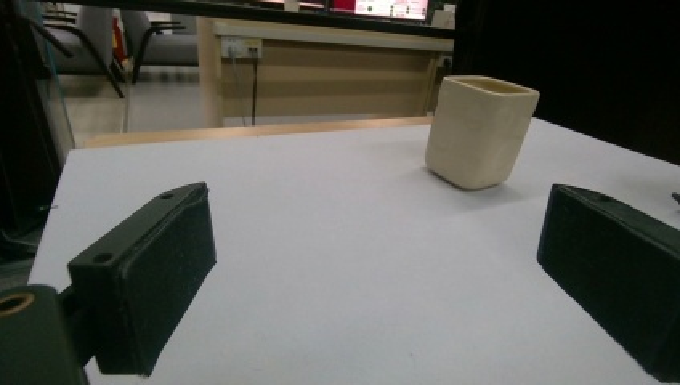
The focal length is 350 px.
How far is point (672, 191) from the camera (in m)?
0.449
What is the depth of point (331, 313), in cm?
21.8
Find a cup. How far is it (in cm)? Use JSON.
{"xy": [485, 105], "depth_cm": 33.6}
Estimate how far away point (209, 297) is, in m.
0.218
